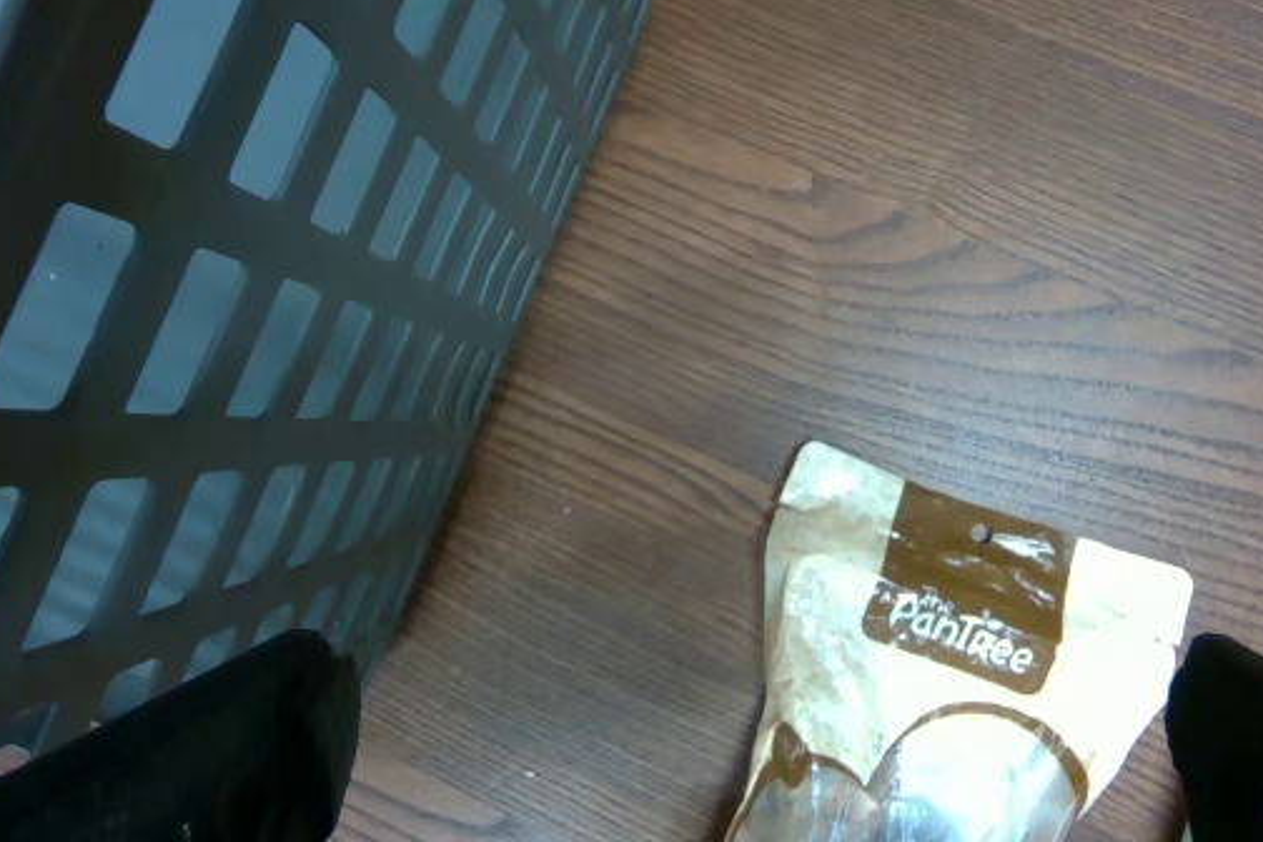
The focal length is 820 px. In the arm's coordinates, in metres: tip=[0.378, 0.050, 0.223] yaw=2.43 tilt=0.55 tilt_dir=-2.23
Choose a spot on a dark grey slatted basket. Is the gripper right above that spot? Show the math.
Dark grey slatted basket: at (266, 126)
Going straight down, the gripper lands at: (752, 534)
Offset right in the picture ≈ -0.072 m
Offset up in the picture ≈ 0.075 m
Picture right, in the arm's axes = (cos(yaw), sin(yaw)) = (cos(2.43), sin(2.43)) = (-0.757, 0.653)
Picture up, in the arm's axes = (-sin(yaw), cos(yaw)) = (-0.653, -0.757)
Move = offset right · picture right + offset up · picture up = -0.072 · (-0.757, 0.653) + 0.075 · (-0.653, -0.757) = (0.006, -0.104) m
Target = tip + move = (0.378, 0.050) + (0.006, -0.104) = (0.384, -0.054) m
Length of the move = √(0.006² + (-0.104)²) = 0.104 m
Lined up (within 0.02 m)? 0.104 ≥ 0.02, so no
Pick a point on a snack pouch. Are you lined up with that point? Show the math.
Snack pouch: at (973, 632)
Going straight down, the gripper lands at: (752, 534)
Offset right in the picture ≈ 0.082 m
Offset up in the picture ≈ -0.034 m
Picture right, in the arm's axes = (cos(yaw), sin(yaw)) = (cos(2.43), sin(2.43)) = (-0.757, 0.653)
Picture up, in the arm's axes = (-sin(yaw), cos(yaw)) = (-0.653, -0.757)
Move = offset right · picture right + offset up · picture up = 0.082 · (-0.757, 0.653) + (-0.034) · (-0.653, -0.757) = (-0.040, 0.079) m
Target = tip + move = (0.378, 0.050) + (-0.040, 0.079) = (0.338, 0.129) m
Length of the move = √((-0.040)² + 0.079²) = 0.089 m
Lined up (within 0.02 m)? 0.089 ≥ 0.02, so no
